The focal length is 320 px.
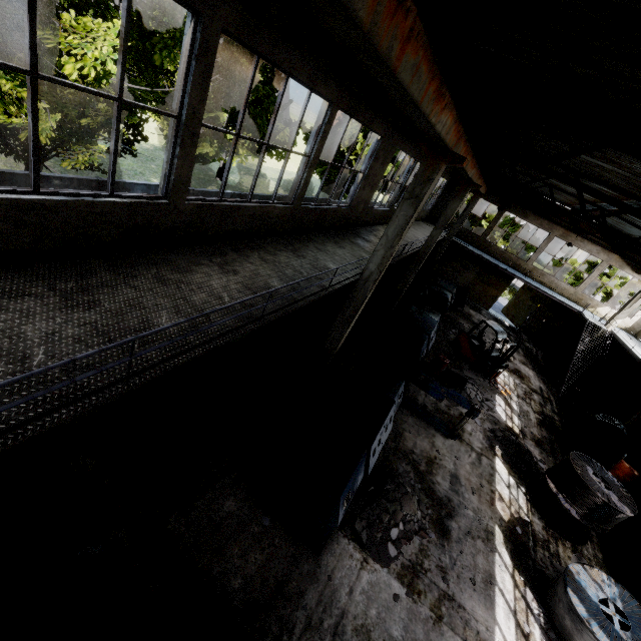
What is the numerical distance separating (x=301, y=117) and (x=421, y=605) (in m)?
10.9

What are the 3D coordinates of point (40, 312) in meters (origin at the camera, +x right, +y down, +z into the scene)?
(-3.28, -0.09, 3.76)

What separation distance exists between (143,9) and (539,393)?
77.9 ft

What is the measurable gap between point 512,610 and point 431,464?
144 inches

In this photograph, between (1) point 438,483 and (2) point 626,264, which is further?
(2) point 626,264

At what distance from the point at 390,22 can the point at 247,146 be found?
20.0m

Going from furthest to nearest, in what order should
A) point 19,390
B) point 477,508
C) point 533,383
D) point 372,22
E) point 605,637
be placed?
1. point 533,383
2. point 477,508
3. point 605,637
4. point 19,390
5. point 372,22

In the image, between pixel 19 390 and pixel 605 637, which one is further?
pixel 605 637

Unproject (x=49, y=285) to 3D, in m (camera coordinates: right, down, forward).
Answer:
(-3.51, -0.45, 4.15)

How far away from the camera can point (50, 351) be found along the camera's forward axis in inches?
135

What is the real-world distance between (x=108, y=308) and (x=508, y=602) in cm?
1062

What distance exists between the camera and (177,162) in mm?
5258

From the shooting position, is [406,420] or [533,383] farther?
[533,383]

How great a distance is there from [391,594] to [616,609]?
5.72 metres

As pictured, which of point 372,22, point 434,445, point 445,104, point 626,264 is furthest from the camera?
point 626,264

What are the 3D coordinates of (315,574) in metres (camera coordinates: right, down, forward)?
(-0.09, 5.12, 6.46)

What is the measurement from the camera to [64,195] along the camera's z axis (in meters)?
4.26

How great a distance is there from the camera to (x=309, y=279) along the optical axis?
7.73 metres

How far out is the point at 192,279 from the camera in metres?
5.63

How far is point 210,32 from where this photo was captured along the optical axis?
450 cm

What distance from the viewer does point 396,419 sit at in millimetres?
11383

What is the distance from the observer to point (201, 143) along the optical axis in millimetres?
17297

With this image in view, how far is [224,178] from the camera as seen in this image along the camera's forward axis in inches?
253
